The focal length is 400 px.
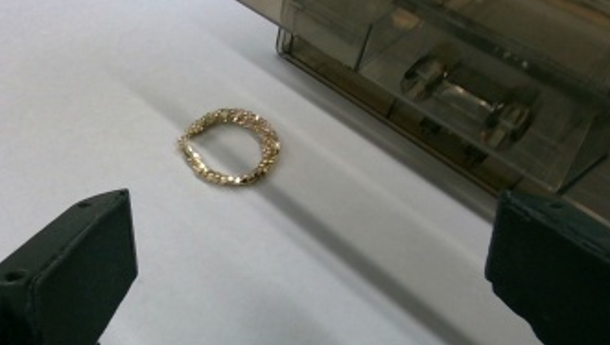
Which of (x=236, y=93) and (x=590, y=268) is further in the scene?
(x=236, y=93)

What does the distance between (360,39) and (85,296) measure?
0.11 m

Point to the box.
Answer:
[474,59]

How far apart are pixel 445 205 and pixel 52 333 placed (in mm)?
177

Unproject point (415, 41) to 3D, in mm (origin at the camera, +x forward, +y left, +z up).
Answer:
(121, -32, 39)

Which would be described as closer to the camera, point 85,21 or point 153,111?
point 153,111

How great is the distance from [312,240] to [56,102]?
0.14 metres

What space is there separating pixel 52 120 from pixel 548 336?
0.677ft

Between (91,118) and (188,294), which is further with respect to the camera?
(91,118)

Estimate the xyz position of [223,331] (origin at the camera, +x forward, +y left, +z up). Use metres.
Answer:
(0.141, 0.029, -0.057)

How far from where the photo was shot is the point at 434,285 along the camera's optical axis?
171 millimetres

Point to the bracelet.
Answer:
(229,146)

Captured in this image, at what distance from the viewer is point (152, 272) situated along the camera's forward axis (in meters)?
0.15

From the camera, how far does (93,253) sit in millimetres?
72

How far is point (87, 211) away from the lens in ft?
0.26

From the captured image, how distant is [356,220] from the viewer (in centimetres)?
18.4

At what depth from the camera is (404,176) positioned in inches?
8.14

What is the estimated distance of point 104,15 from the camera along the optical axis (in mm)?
244

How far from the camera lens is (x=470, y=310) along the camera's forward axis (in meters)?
0.17
